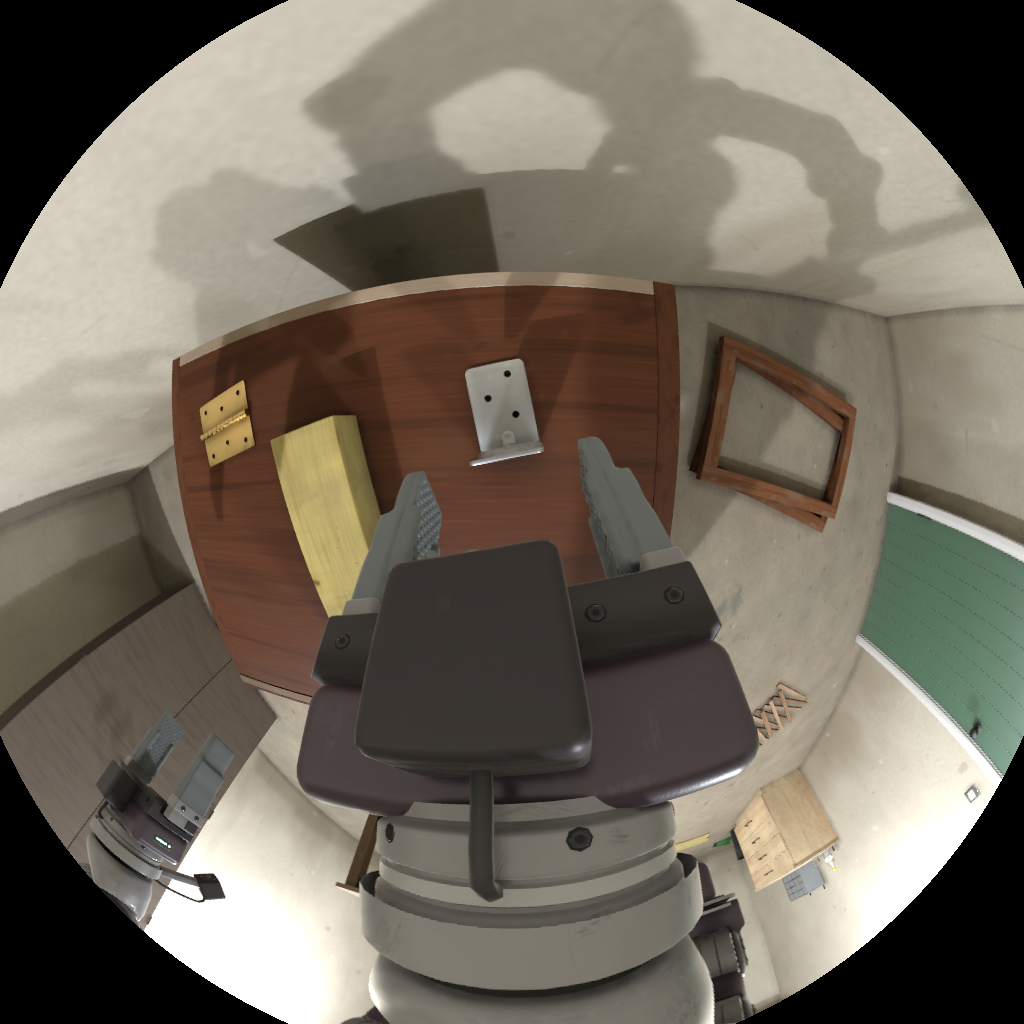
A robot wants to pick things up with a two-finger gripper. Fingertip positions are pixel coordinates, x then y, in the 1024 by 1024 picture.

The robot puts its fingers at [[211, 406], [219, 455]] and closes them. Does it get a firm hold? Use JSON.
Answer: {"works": true}

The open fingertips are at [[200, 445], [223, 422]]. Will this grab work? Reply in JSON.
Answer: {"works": false, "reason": "slips"}

